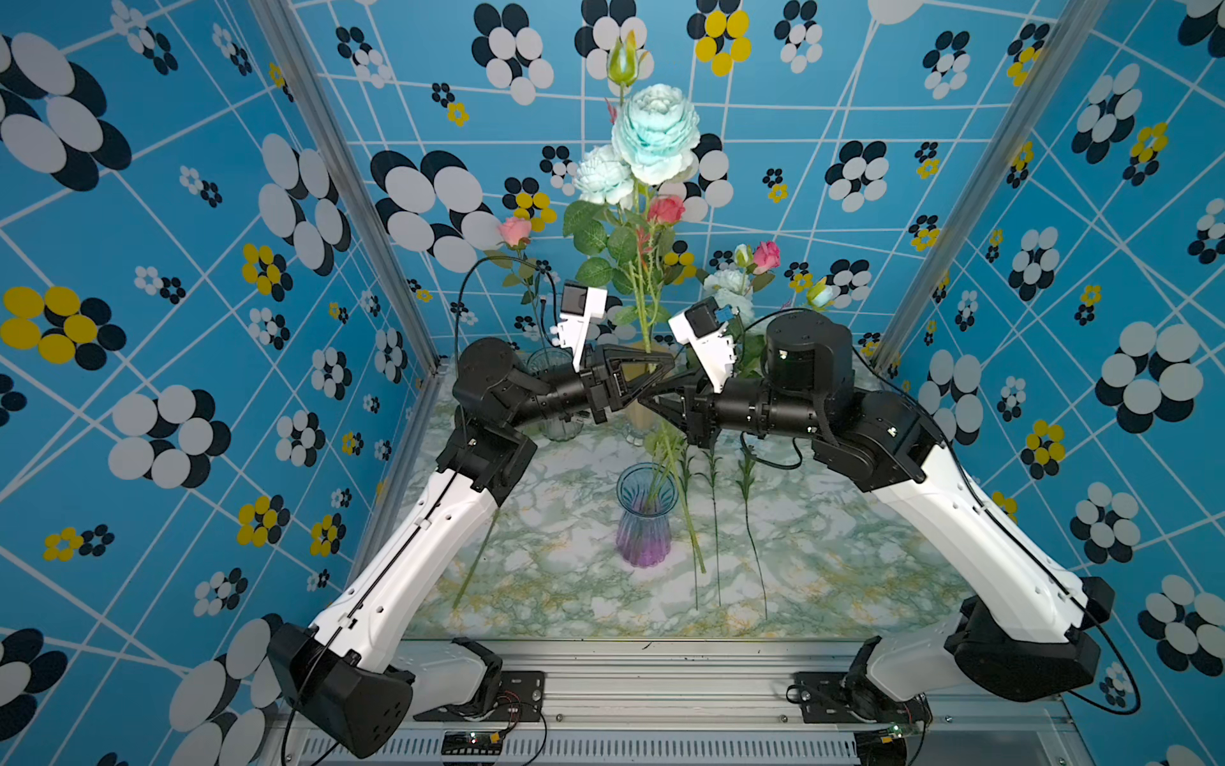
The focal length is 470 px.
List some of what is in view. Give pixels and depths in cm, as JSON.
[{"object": "purple tinted glass vase", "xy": [644, 538], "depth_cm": 91.0}, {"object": "small pink rose stem", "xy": [767, 255], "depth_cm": 78.8}]
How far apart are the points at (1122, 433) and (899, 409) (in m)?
0.511
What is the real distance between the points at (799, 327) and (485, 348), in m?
0.295
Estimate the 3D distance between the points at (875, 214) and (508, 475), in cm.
90.3
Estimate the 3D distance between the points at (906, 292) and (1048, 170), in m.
0.351
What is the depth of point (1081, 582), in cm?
40.6
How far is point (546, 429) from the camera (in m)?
1.053
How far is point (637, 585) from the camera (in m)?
0.864
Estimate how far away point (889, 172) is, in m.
0.894
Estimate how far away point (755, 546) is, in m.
0.915
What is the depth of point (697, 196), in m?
0.940
